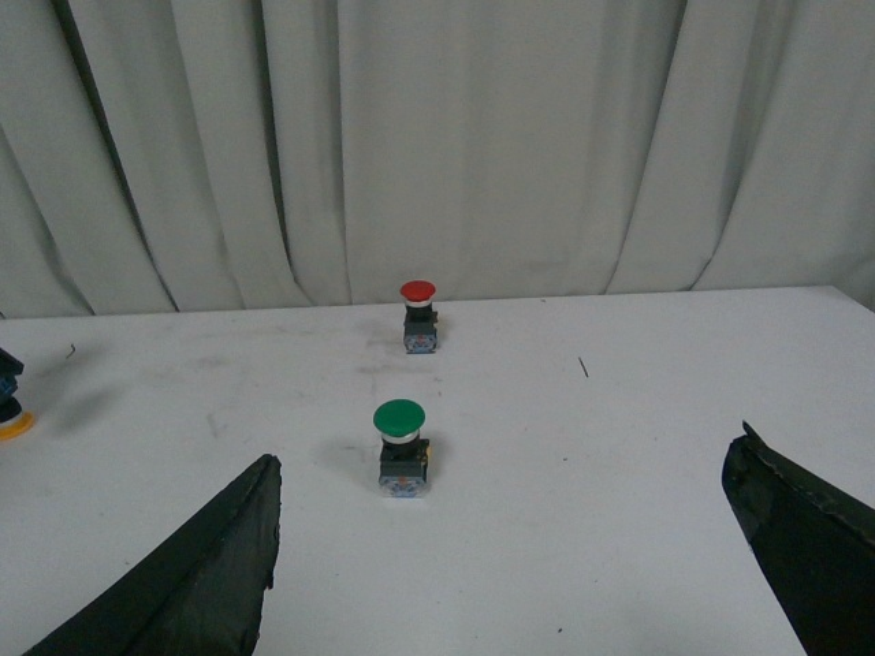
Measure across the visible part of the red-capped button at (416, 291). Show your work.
Real size ≈ 3.6 cm
Endpoints: (401, 291), (435, 291)
Size in pixels = 435 - 401 = 34 px
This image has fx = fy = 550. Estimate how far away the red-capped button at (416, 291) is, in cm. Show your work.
Depth = focal length × real size / size in pixels = 550 × 3.6 / 34 = 58.2 cm
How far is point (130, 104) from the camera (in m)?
0.555
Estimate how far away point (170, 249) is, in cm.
65.0
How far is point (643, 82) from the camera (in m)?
0.568
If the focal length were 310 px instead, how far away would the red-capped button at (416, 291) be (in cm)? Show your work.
Depth = focal length × real size / size in pixels = 310 × 3.6 / 34 = 32.8 cm
